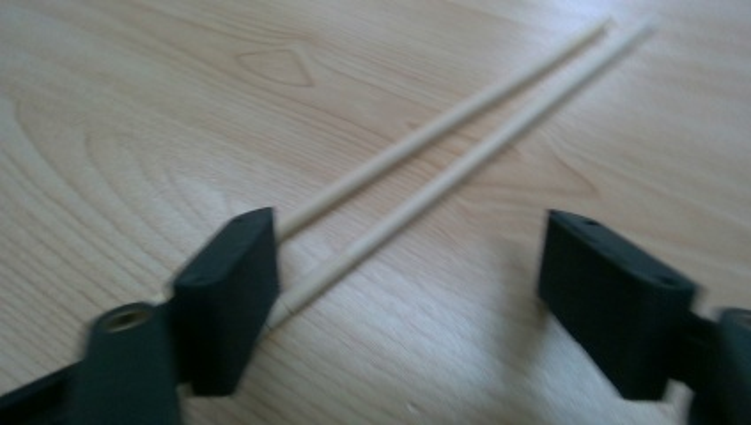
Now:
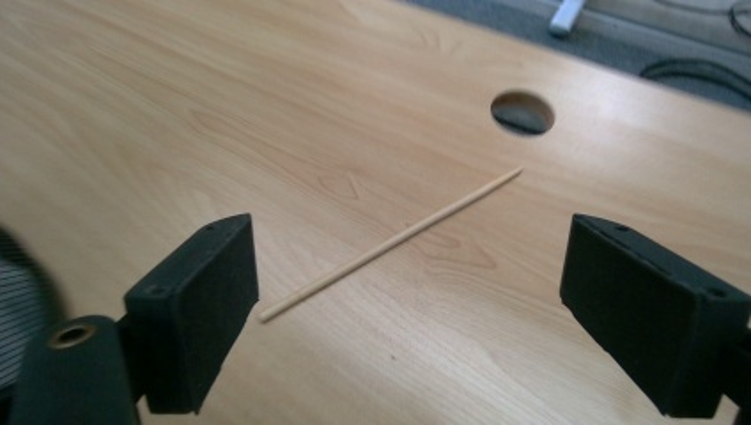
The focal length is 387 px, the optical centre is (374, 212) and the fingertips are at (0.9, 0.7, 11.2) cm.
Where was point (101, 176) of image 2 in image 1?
out of view
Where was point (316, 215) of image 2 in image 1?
[230, 120]
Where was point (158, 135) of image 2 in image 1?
out of view
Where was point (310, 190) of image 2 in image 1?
[220, 76]
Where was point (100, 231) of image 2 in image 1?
out of view
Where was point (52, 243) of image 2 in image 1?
out of view
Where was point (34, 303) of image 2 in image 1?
out of view
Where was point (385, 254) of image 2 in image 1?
[376, 183]
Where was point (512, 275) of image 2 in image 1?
[631, 206]
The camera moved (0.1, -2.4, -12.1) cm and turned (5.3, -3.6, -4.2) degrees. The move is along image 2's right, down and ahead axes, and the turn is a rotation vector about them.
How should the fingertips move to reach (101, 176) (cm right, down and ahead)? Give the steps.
Same point in image 1: out of view, so can't triangulate
Depth ≈ 26.9 cm
Right of the camera ≈ -19.2 cm
Down from the camera ≈ -2.5 cm
Offset = (right, down, depth) − fingertips = (-19.2, -2.5, 26.9) − (0.9, 0.7, 11.2) = (-20.1, -3.2, 15.7) cm
Between the fingers? no
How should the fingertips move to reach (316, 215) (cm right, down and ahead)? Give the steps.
Same point in image 1: (230, 120)
Lens distortion: small
Without the rotation = (230, 120) rotated by (-5.3, 3.6, 4.2) degrees = (265, 150)
Shift in y = 150 − 215 = -65 px
Pixels from centre = 150 − 212 = -62 px
Depth = (focal length × move down − pixels from centre × move ahead) / shift = (387 × (-2.4) − (-62) × (-12.1)) / (-65) = (-928.8 − 750.2) / (-65) = -1679 / (-65) = 25.8 cm
Right of the camera = (x − centre x) × depth / focal length = (316 − 374) × 25.8 / 387 = -3.9 cm
Down from the camera = (y − centre y) × depth / focal length = (215 − 212) × 25.8 / 387 = 0.2 cm
Offset = (right, down, depth) − fingertips = (-3.9, 0.2, 25.8) − (0.9, 0.7, 11.2) = (-4.8, -0.5, 14.6) cm
Between the fingers? no
